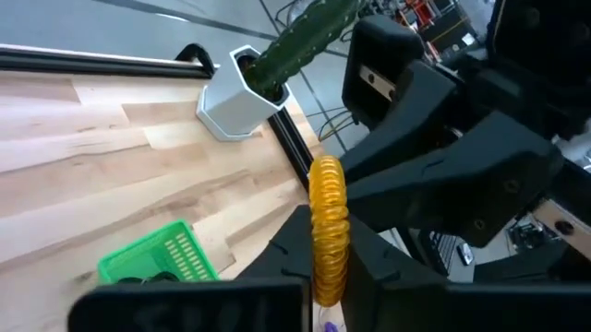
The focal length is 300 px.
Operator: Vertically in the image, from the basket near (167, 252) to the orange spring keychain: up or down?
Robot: up
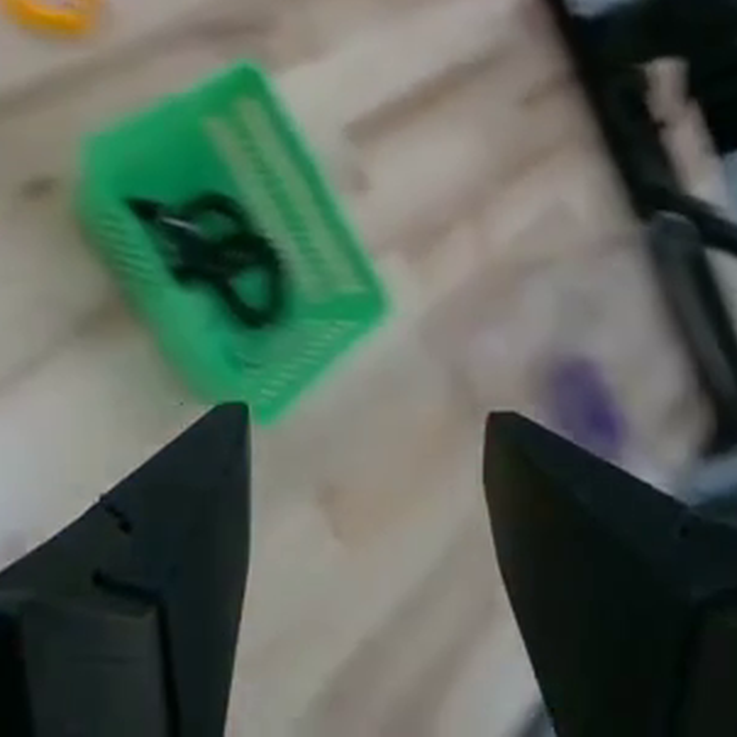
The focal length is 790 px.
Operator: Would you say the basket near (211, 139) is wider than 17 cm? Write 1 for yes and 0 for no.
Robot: 0
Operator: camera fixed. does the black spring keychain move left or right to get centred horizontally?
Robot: right
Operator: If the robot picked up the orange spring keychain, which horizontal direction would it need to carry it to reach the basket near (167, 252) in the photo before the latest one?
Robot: left
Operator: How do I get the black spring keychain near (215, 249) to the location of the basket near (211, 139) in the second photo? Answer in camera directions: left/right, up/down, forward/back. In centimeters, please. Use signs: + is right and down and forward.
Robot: (-0.3, -6.1, 0.3)
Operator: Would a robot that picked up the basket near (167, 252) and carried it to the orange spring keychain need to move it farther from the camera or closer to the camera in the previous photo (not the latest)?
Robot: closer
